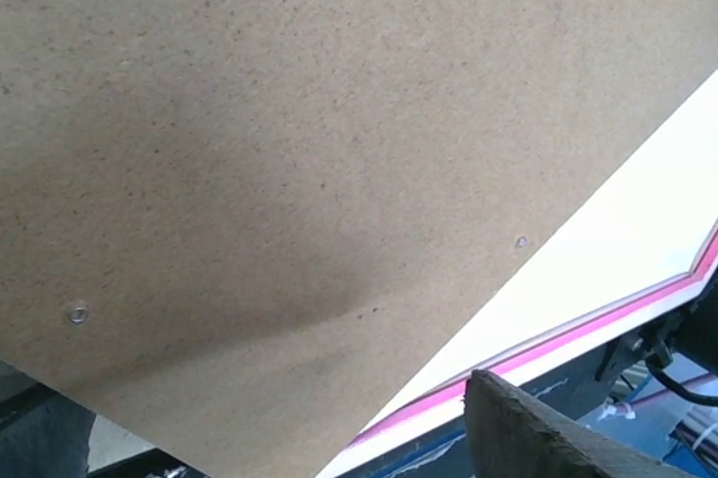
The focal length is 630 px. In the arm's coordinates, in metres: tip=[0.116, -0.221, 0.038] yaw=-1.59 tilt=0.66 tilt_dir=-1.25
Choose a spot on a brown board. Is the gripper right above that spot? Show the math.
Brown board: at (228, 132)
Spot straight below the gripper: (256, 354)
Gap right in the image ≈ -0.003 m
Gap up in the image ≈ 0.059 m
Image right, in the arm's axes = (cos(yaw), sin(yaw)) = (cos(-1.59), sin(-1.59)) = (-0.019, -1.000)
Image up, in the arm's axes = (-sin(yaw), cos(yaw)) = (1.000, -0.019)
Move = gap right × image right + gap up × image up = -0.003 × (-0.019, -1.000) + 0.059 × (1.000, -0.019) = (0.059, 0.002) m
Goal = tip + move = (0.116, -0.221) + (0.059, 0.002) = (0.175, -0.219) m
Distance to move = √(0.059² + 0.002²) = 0.059 m
Lined up (within 0.02 m)? 0.059 ≥ 0.02, so no
